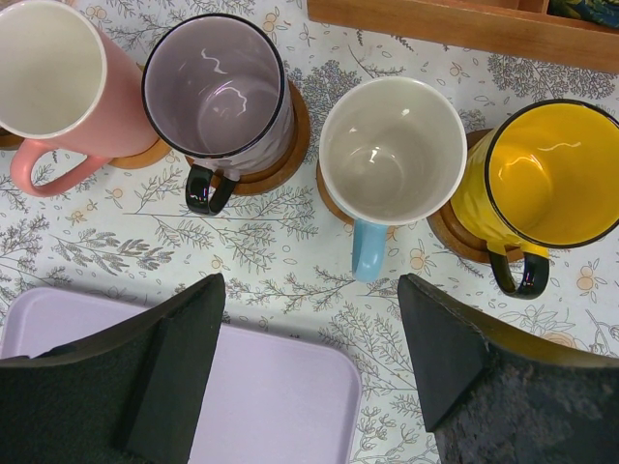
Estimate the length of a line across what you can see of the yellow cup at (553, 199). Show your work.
Physical size ≈ 8.7 cm
Opposite edges: (492, 130), (591, 242)
Apparent size = √((591 − 492)² + (242 − 130)²) = 149 px
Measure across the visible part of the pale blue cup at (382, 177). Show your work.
Physical size ≈ 7.8 cm
Opposite edges: (329, 194), (465, 151)
Apparent size = √((465 − 329)² + (194 − 151)²) = 143 px
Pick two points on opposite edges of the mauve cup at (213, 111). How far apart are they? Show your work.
Physical size ≈ 8.3 cm
Opposite edges: (160, 135), (286, 79)
Apparent size = √((286 − 160)² + (135 − 79)²) = 138 px
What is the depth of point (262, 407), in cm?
31.9
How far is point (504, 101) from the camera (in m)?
0.313
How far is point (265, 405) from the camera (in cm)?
31.8
